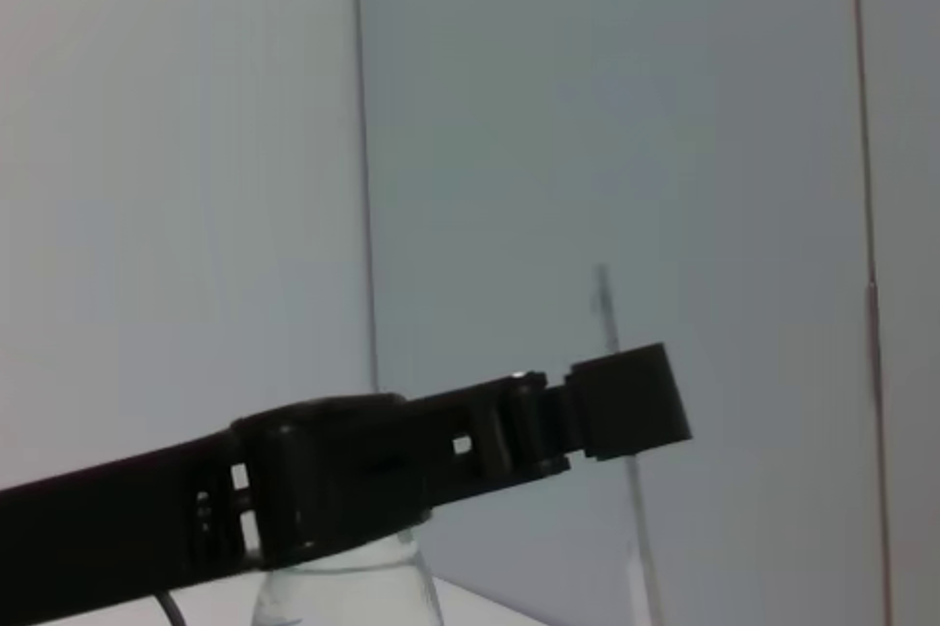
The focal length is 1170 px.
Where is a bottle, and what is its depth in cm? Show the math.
Location: (371, 590)
Edge pixels: (264, 582), (433, 582)
Size in pixels = 433 - 264 = 169 px
Physical size ≈ 5.0 cm
Depth = focal length · physical size / size in pixels = 1170 · 5.0 / 169 = 34.6 cm
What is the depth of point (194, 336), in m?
0.780
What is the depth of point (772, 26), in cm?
54.9
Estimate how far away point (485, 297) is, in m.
0.731
